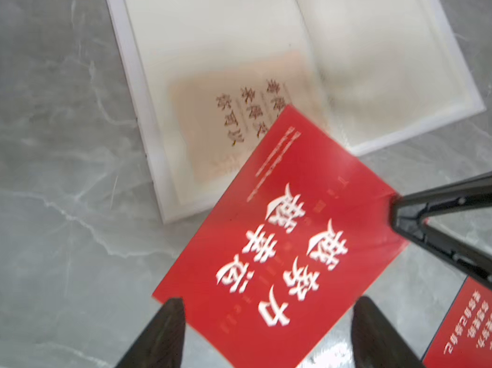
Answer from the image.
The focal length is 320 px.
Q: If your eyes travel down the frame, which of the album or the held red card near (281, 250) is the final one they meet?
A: the held red card
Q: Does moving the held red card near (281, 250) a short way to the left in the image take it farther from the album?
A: yes
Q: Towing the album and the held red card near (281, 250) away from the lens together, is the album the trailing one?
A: no
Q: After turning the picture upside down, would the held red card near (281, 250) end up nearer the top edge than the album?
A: yes
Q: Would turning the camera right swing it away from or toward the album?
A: toward
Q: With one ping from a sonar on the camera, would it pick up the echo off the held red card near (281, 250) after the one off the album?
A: no
